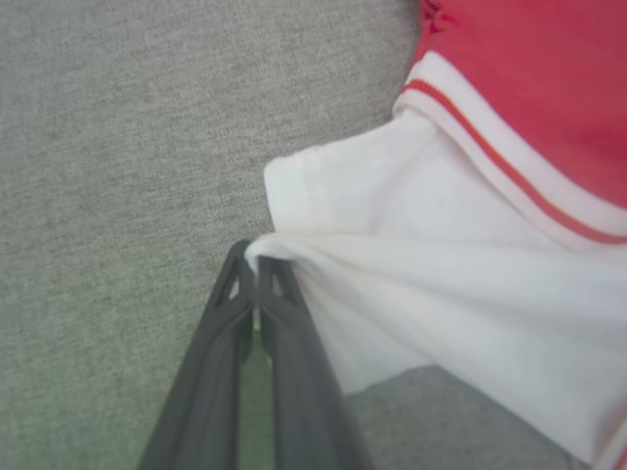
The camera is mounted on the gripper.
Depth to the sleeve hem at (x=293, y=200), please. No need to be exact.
Somewhere near 11 cm.

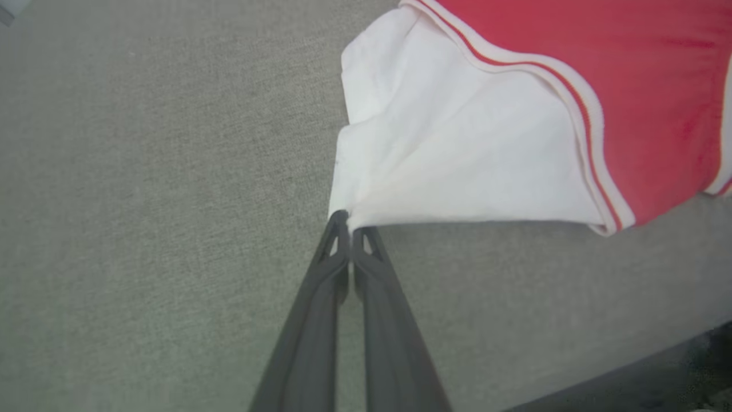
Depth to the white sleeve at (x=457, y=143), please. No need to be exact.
Somewhere near 13 cm.

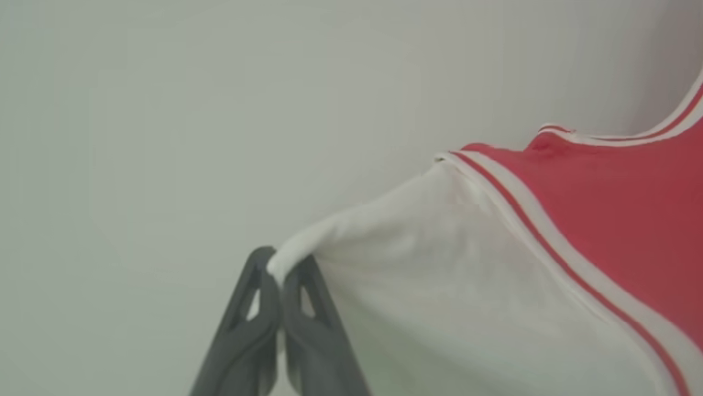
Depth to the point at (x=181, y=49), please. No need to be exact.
Somewhere near 26 cm.

